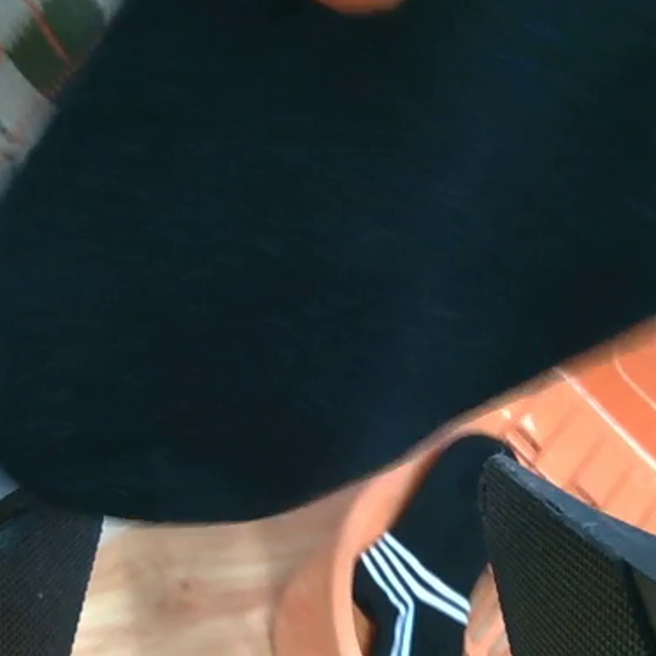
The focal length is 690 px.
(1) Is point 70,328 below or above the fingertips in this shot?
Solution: Above
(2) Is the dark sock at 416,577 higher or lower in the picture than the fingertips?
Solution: Lower
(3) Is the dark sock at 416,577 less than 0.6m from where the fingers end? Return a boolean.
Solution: True
